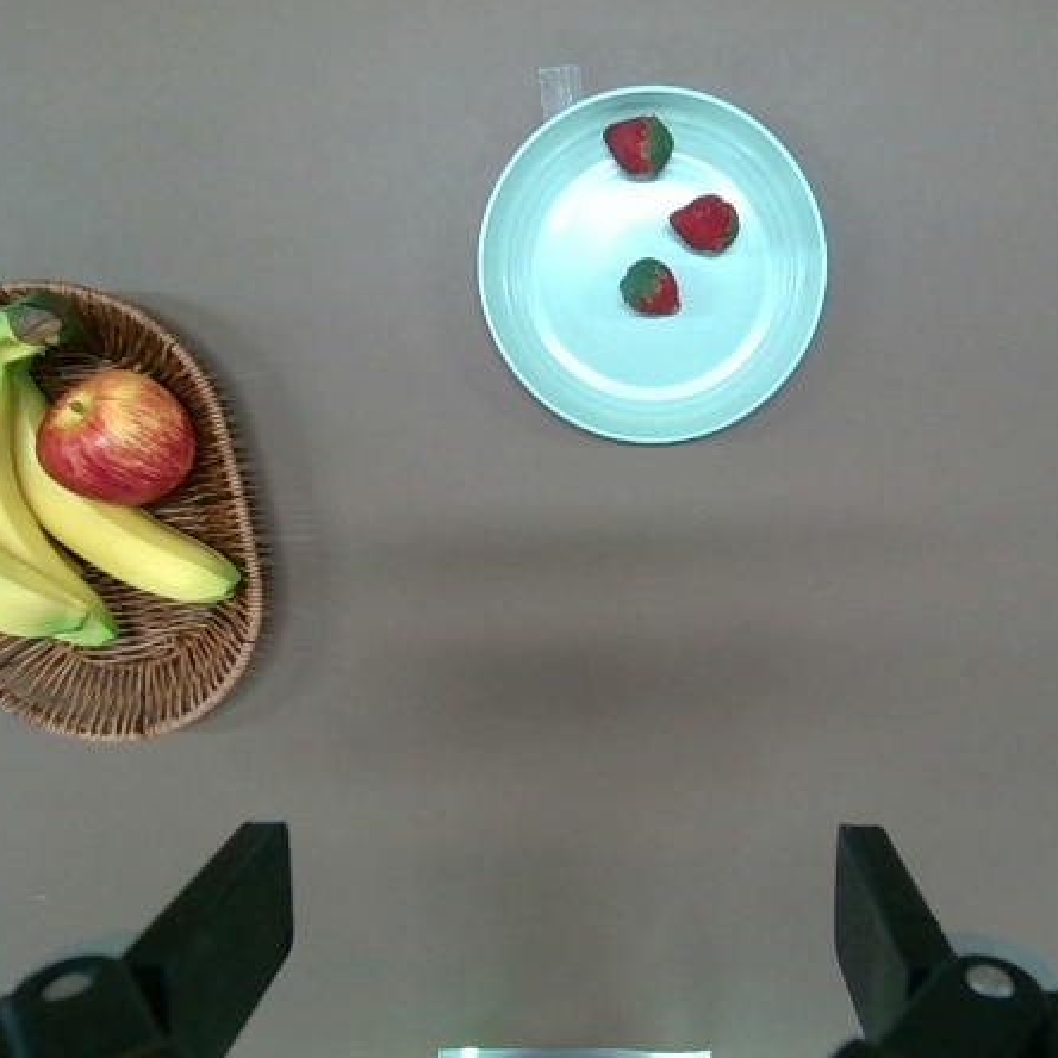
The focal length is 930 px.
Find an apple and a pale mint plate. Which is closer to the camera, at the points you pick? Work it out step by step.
Apple: at (117, 437), depth ≈ 48.9 cm
Pale mint plate: at (630, 377), depth ≈ 54.9 cm
Compare the depths: 48.9 < 54.9
Closer to the camera: apple
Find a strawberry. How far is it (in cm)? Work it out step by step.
Position in the image: (642, 141)
Edge pixels: (629, 121), (656, 174)
Span in pixels = sqrt((656 - 629)^2 + (174 - 121)^2) = 59 px
Real span ≈ 3.2 cm
Distance from the camera = focal length * real span / span in pixels = 930 * 3.2 / 59 = 50.4 cm
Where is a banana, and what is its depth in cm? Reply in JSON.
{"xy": [122, 539], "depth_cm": 52.2}
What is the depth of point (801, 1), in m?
0.518
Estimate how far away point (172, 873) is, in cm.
62.0
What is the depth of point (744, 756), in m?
0.606
